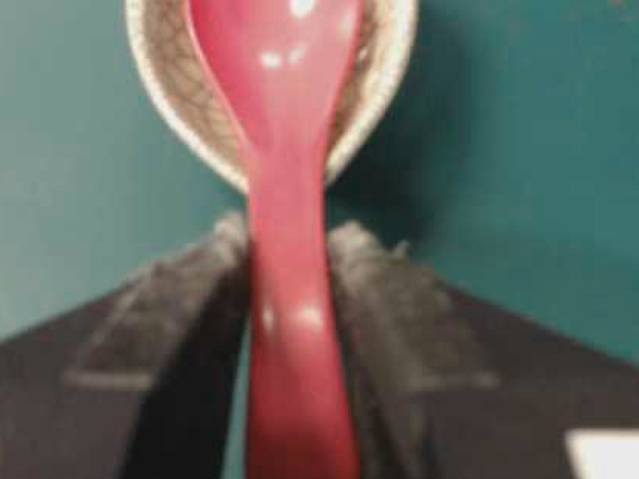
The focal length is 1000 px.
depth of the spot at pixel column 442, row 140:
22.9 centimetres
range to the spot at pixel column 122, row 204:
22.2 centimetres
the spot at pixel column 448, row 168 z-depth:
22.5 centimetres
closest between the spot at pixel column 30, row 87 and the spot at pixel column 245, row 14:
the spot at pixel column 245, row 14
